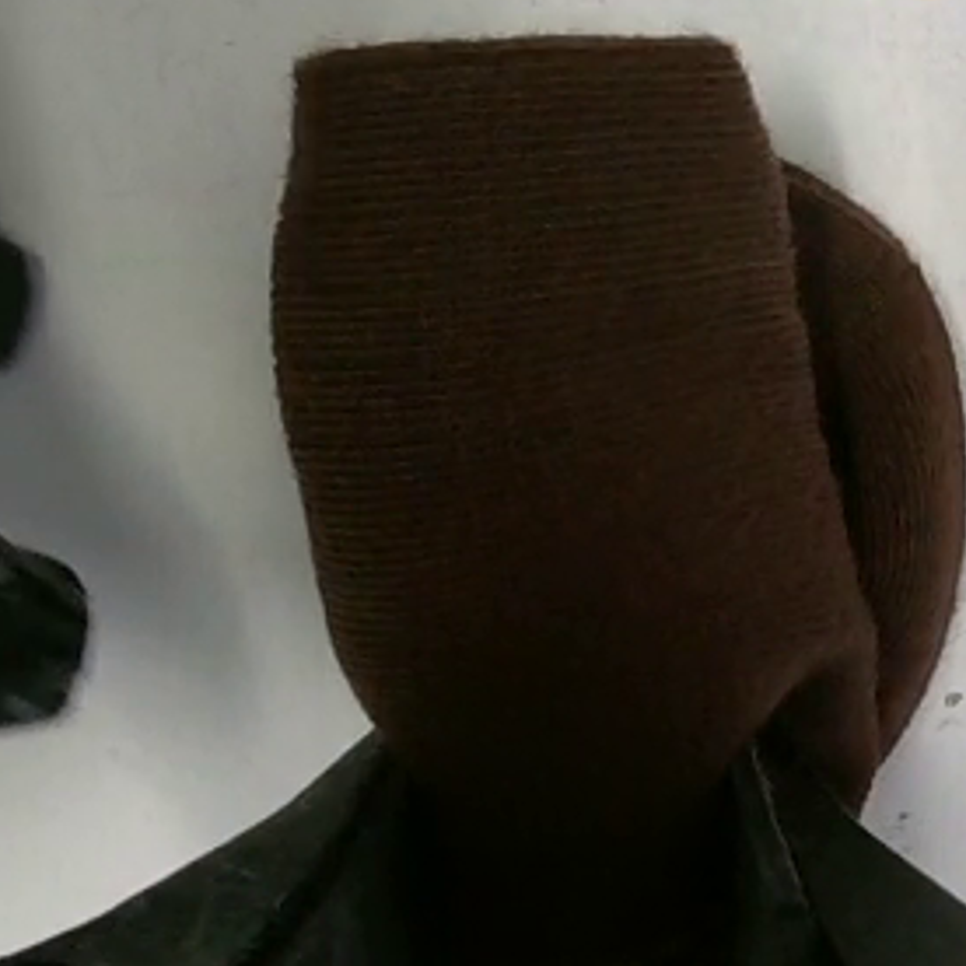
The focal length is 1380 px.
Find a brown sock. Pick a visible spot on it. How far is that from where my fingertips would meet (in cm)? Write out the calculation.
Where the fingertips would meet: at (585, 731), depth ≈ 14.9 cm
Brown sock: at (631, 446), depth ≈ 10.6 cm
Forward = object depth - fingertip depth = 10.6 - 14.9 = -4.3 cm
Right of the fingertips ≈ 0.5 cm
Down from the fingertips ≈ -2.7 cm
Distance = √(forward² + right² + down²) = √((-4.3)² + 0.5² + (-2.7)²) = 5.1 cm
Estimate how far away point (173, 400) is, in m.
0.147
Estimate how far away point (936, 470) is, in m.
0.135
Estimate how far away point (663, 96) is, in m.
0.101
